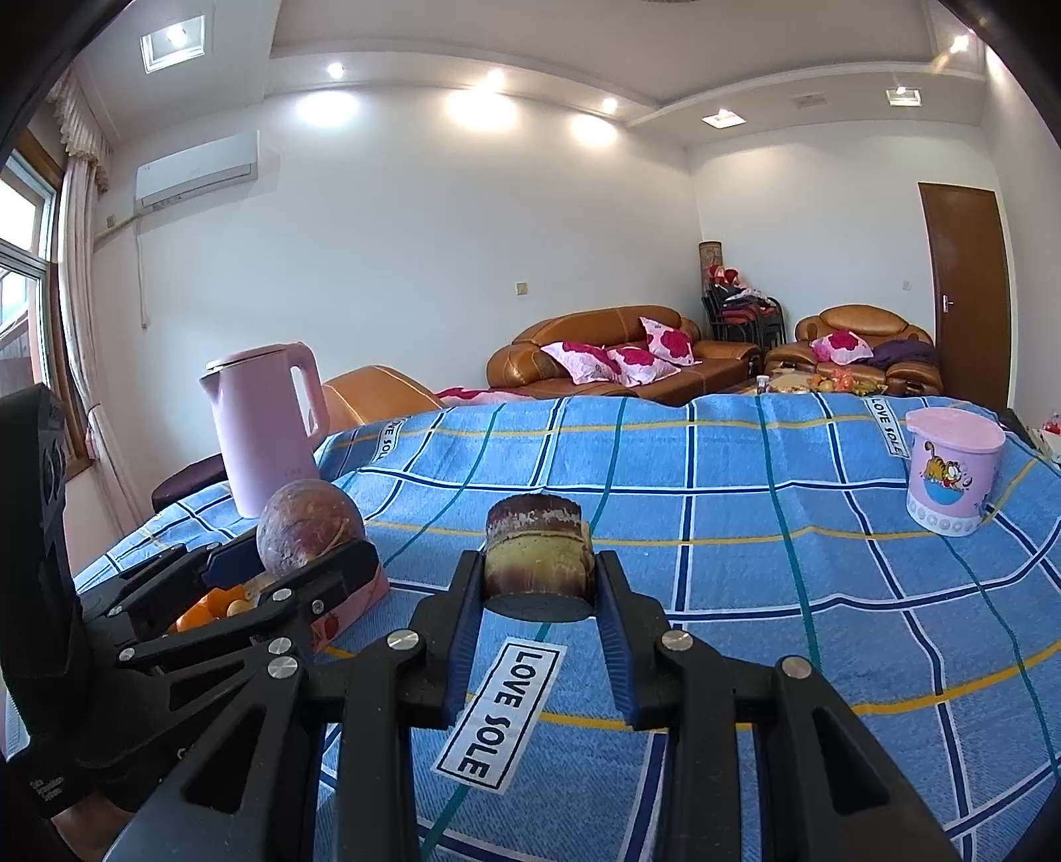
Which has the larger distance to the camera, the cut chunk or the bench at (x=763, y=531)? bench
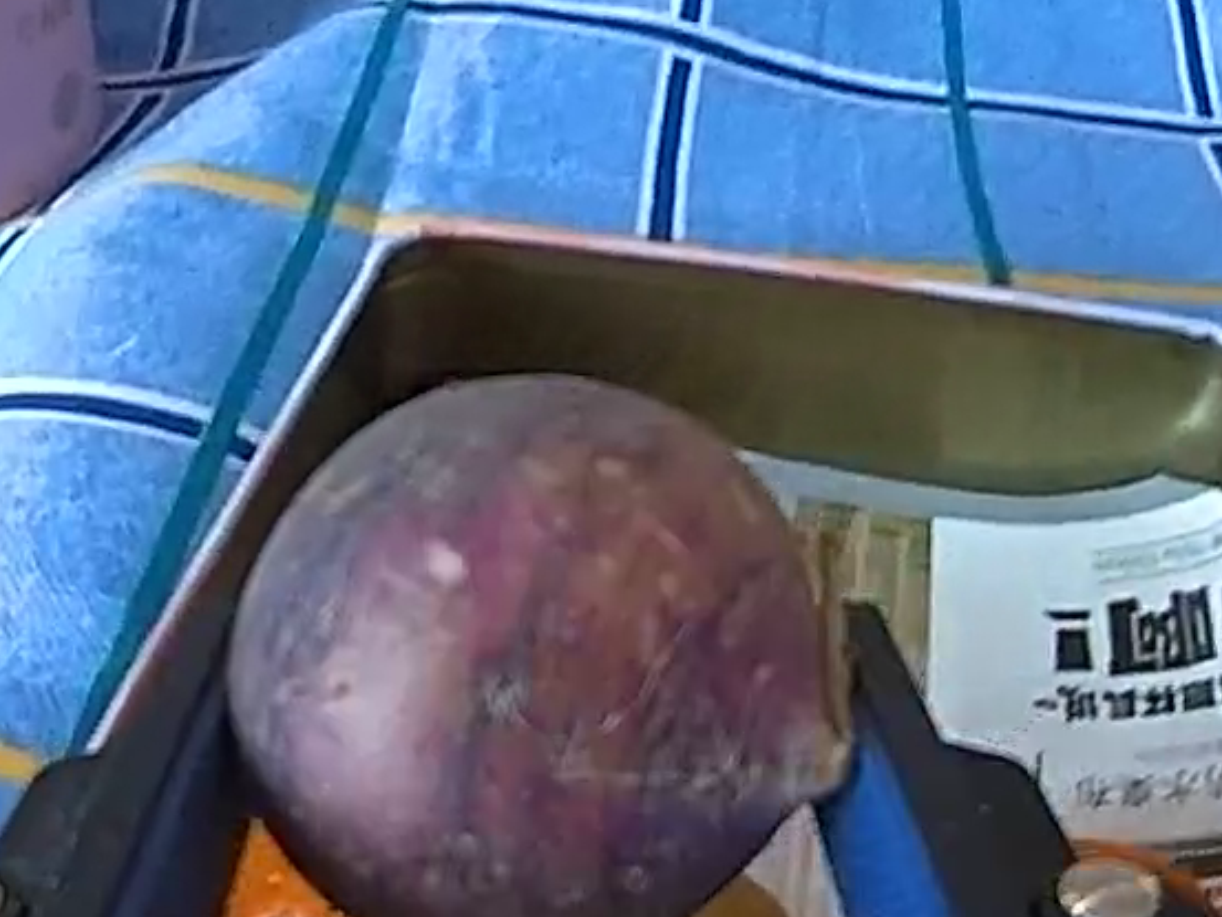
Which has the larger distance to the camera, the round purple passion fruit or the rectangular tin box? rectangular tin box
